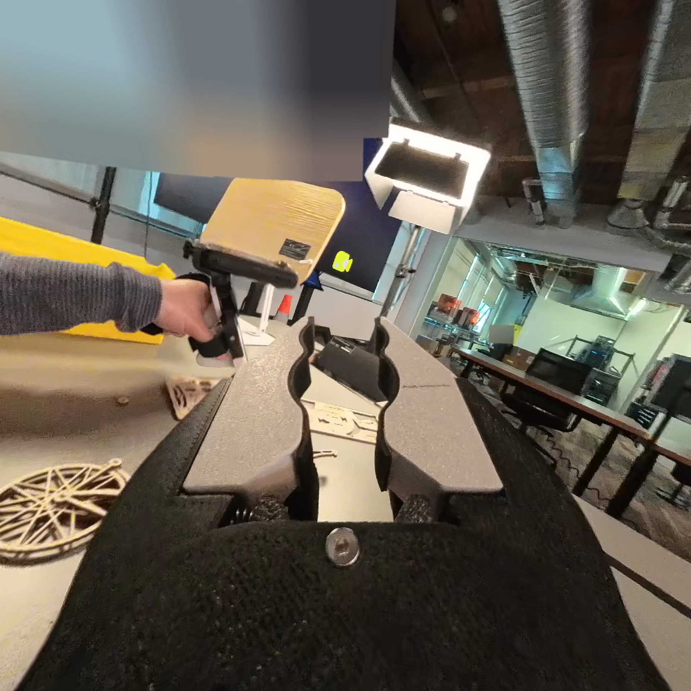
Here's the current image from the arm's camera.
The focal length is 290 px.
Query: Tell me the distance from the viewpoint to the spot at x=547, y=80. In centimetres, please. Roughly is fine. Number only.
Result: 207
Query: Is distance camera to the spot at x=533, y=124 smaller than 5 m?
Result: yes
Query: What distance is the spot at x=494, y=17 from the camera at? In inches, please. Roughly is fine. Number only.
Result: 96
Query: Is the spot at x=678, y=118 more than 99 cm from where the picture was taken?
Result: yes
